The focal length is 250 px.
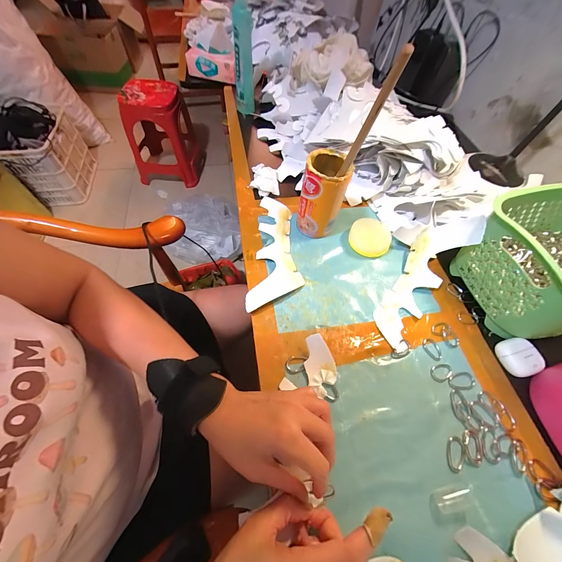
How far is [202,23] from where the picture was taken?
2.308ft

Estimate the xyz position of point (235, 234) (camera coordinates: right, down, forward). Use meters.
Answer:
(-0.225, -0.229, 1.219)

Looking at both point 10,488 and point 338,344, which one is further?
point 338,344

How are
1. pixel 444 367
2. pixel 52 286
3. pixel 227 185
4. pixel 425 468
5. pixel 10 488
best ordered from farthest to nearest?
1. pixel 227 185
2. pixel 444 367
3. pixel 425 468
4. pixel 52 286
5. pixel 10 488

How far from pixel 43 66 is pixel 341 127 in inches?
57.58

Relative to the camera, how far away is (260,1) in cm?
60.2

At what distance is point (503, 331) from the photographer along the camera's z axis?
1.108 ft

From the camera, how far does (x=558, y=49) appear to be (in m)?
0.387

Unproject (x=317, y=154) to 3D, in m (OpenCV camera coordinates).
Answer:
(0.052, -0.180, 0.347)

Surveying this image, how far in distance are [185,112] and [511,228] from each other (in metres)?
1.539

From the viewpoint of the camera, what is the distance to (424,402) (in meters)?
0.297

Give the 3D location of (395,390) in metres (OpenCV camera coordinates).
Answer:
(0.141, 0.135, 0.301)

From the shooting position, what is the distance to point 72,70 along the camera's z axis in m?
1.481

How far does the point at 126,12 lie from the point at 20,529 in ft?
7.646

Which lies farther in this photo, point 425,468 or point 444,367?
point 444,367

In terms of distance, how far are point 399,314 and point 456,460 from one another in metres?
0.172

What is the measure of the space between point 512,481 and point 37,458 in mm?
439

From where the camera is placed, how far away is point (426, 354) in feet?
1.083

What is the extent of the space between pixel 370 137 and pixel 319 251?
0.208 m

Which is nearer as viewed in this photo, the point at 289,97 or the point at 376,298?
the point at 376,298

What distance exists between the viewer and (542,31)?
1.304 ft

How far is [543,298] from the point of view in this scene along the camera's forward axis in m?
0.271

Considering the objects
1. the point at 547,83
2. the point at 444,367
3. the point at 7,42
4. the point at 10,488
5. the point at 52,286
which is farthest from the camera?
the point at 7,42
